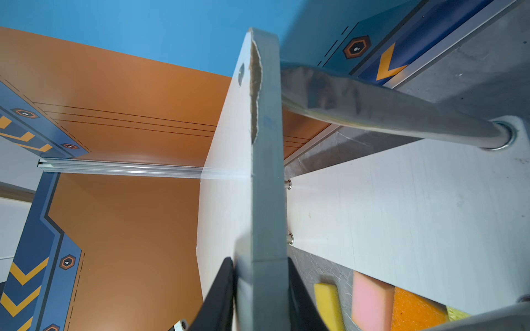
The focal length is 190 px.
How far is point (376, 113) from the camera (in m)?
0.11
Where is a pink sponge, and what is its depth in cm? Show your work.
Pixel: (372, 301)
Edges: (352, 300), (392, 303)
Size in the image = sqrt((392 - 352)^2 + (303 - 300)^2) = 40 px
Actual size ≈ 8.1 cm
Distance from the camera = focal length * actual size / size in the image = 190 * 8.1 / 40 = 38.5 cm
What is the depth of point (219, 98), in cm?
45.3
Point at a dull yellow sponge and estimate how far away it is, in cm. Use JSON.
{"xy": [326, 292], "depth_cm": 47.7}
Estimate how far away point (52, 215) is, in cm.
70.8
